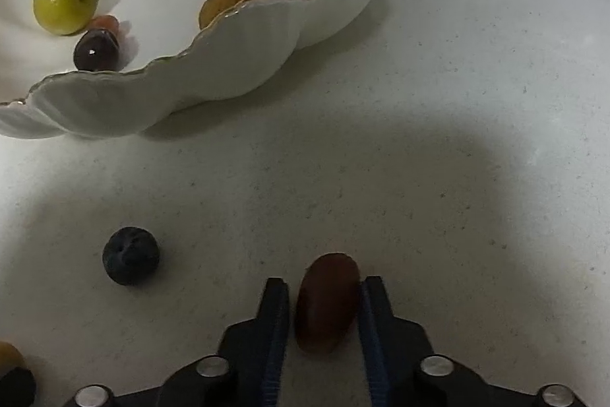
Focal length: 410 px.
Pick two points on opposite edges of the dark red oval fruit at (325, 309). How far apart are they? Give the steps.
Physical size ≈ 3.2 cm
Opposite edges: (317, 355), (337, 252)
Apparent size = sqrt((337 - 317)^2 + (355 - 252)^2) = 105 px
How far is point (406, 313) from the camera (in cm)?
12.6
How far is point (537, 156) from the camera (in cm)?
15.7
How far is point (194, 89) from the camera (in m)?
0.136
